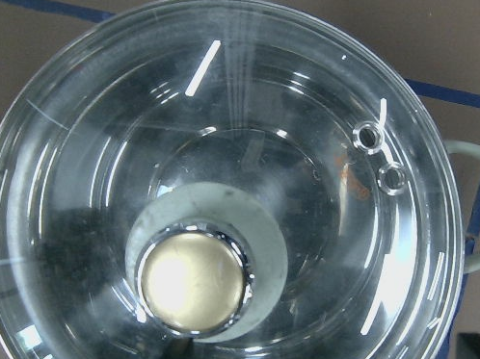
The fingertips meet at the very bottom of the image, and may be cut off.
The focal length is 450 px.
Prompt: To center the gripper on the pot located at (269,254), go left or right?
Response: It's left for the pot located at (269,254).

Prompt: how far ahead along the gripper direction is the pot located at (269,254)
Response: 3.0 cm in the pointing direction.

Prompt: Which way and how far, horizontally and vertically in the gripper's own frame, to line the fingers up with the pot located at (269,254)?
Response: It's 2.0 cm left and 2.5 cm up in the gripper's frame.

